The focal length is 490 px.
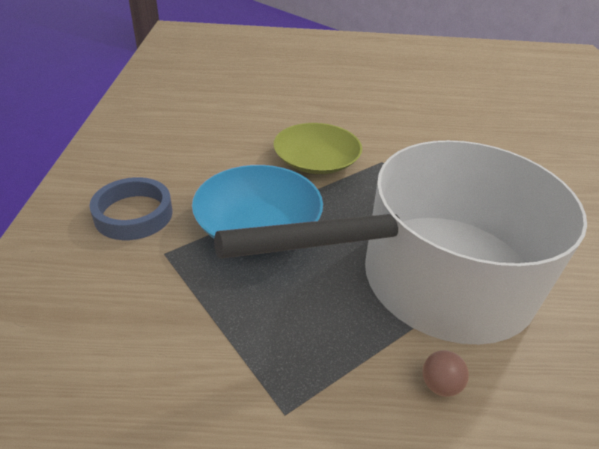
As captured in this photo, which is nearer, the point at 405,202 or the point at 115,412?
the point at 115,412

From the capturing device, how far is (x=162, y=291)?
0.52 meters

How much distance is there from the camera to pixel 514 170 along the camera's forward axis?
551mm

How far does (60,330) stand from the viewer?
0.48 meters

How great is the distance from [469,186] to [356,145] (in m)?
0.19

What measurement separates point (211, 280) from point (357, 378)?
18.9 cm

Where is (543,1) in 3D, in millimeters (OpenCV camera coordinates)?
(1230, -1125, 2456)

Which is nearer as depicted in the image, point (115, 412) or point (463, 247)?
point (115, 412)

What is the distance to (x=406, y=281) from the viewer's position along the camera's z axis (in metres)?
0.47

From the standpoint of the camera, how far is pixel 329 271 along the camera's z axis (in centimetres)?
55.3

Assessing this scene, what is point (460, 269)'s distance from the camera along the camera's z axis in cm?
42.3

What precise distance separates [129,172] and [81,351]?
0.963 ft

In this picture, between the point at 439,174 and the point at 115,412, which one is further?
the point at 439,174

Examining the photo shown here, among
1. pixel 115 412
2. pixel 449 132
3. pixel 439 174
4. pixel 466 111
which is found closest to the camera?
pixel 115 412

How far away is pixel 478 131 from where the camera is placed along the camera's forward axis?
2.669ft

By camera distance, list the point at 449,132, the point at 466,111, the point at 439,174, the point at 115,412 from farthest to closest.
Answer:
the point at 466,111 > the point at 449,132 > the point at 439,174 > the point at 115,412

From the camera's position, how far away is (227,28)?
1124 mm

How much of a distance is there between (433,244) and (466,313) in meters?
0.08

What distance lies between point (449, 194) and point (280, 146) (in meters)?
0.25

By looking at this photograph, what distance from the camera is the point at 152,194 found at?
2.079 ft

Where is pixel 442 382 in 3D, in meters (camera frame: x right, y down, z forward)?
(0.123, 0.136, 0.420)

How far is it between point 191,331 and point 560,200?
15.82 inches

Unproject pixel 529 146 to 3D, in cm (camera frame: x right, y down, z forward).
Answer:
(37.0, -12.6, 78.4)
